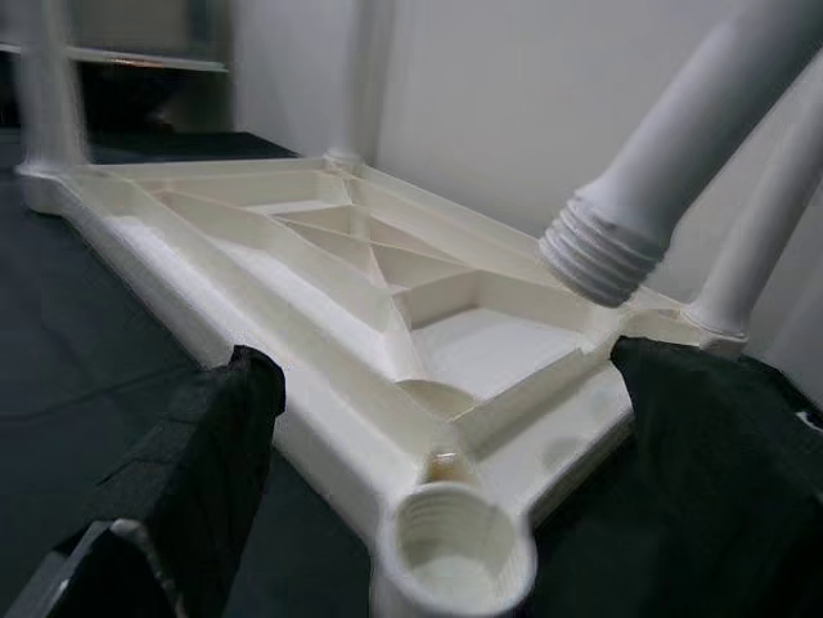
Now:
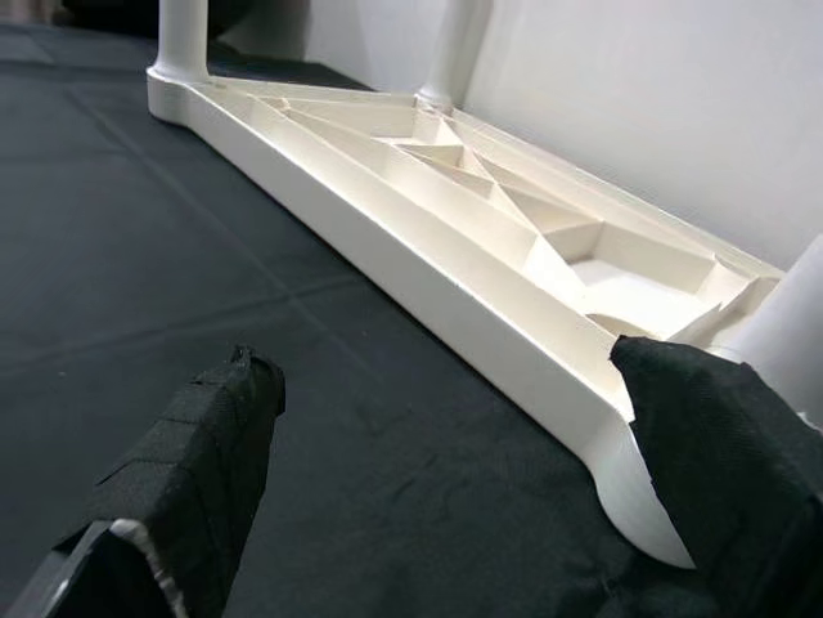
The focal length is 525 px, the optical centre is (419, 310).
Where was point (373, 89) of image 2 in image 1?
[292, 154]
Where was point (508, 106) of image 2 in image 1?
[415, 157]
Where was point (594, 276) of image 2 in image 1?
[464, 330]
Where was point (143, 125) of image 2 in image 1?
[16, 222]
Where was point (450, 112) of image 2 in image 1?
[358, 170]
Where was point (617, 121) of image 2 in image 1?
[513, 162]
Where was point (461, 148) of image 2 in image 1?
[347, 208]
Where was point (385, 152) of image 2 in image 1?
[257, 225]
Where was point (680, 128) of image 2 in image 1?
[570, 163]
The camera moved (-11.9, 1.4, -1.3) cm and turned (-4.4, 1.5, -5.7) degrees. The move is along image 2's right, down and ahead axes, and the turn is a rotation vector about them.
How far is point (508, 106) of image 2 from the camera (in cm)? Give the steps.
In image 1: (415, 157)
Lens distortion: small
With the camera's turn undone = (415, 157) rotated by (4.4, -1.5, 5.7) degrees = (419, 112)
Shift in x = 419 - 508 = -89 px
Pixels from centre = 419 - 419 = 0 px
Depth = (focal length · move right - pixels from centre · move ahead) / shift = (525 · (-11.9) - 0 · (-1.3)) / (-89) = (-6247.5 - 0) / (-89) = -6247.5 / (-89) = 70.2 cm
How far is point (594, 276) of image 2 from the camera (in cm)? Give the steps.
In image 1: (464, 330)
Lens distortion: small
With the camera's turn undone = (464, 330) rotated by (4.4, -1.5, 5.7) degrees = (450, 293)
Shift in x = 450 - 594 = -144 px
Pixels from centre = 450 - 419 = 31 px
Depth = (focal length · move right - pixels from centre · move ahead) / shift = (525 · (-11.9) - 31 · (-1.3)) / (-144) = (-6247.5 - (-40.3)) / (-144) = -6207.2 / (-144) = 43.1 cm
